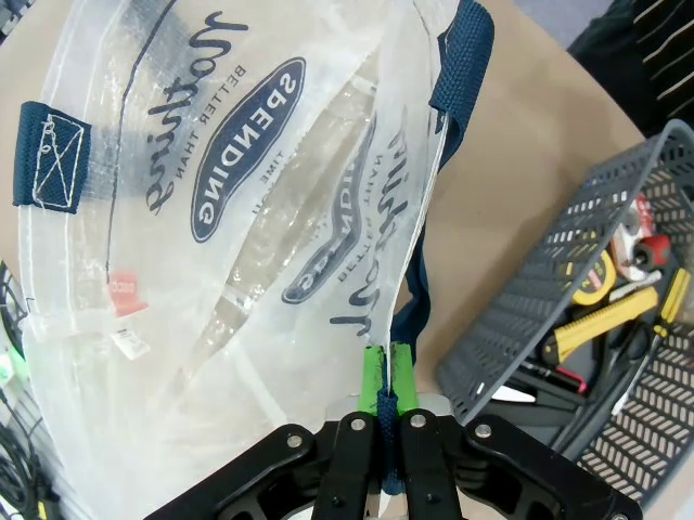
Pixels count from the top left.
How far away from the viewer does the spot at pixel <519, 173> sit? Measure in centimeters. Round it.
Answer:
Approx. 35 cm.
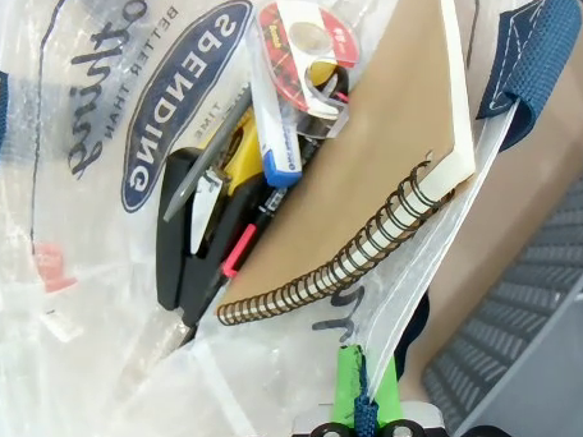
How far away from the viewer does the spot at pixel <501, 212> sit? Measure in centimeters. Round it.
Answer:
Approx. 34 cm.
